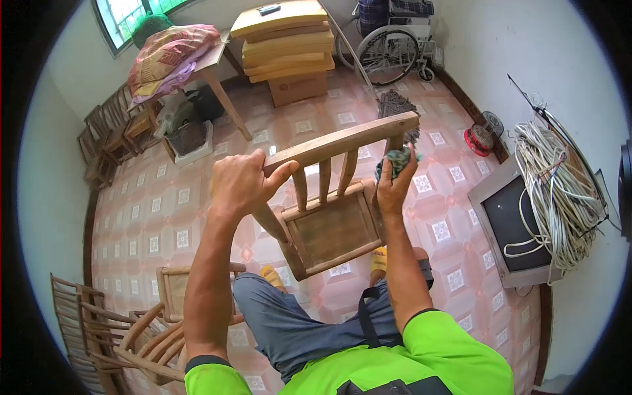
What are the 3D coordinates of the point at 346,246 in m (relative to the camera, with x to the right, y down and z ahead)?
(0.070, 0.200, 0.719)

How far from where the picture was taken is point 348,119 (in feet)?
4.307

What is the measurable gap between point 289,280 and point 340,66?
5.450 ft

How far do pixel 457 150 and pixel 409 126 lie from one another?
4.110 ft

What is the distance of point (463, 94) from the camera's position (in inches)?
59.19

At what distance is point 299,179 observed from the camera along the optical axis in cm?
40.5

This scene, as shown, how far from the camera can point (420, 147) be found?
1.253m

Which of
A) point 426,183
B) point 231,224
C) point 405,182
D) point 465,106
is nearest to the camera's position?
point 231,224

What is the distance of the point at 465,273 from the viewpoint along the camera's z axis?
93.9cm

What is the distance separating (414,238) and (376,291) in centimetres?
60.2

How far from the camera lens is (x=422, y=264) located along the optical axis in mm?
492

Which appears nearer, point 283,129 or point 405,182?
point 405,182

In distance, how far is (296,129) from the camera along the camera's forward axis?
1.296 m

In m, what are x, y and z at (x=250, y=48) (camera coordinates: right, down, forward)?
(-0.411, -0.760, 0.823)

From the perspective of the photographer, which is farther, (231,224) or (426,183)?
(426,183)

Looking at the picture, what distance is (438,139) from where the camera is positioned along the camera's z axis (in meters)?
1.308

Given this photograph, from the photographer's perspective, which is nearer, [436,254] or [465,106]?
[436,254]

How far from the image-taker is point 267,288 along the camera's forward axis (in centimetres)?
49.5

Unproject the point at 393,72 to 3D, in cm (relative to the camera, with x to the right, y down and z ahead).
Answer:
(63.8, -114.7, 162.8)

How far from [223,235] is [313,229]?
1.495ft

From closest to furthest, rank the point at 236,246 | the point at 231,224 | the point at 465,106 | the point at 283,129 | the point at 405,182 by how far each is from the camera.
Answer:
the point at 231,224 < the point at 405,182 < the point at 236,246 < the point at 283,129 < the point at 465,106

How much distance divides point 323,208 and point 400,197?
32.4 cm

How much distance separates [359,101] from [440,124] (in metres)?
0.679
